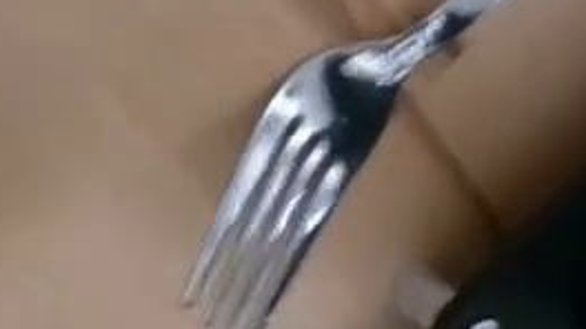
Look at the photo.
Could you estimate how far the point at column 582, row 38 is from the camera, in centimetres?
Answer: Approx. 17.6 cm.
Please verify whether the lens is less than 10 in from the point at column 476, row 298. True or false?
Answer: True.
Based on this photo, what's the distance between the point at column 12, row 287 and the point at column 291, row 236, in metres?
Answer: Approx. 0.059 m.
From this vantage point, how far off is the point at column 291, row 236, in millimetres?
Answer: Approx. 155 mm.
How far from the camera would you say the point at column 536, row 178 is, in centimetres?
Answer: Approx. 18.0 cm.
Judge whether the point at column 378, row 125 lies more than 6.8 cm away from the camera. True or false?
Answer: True.
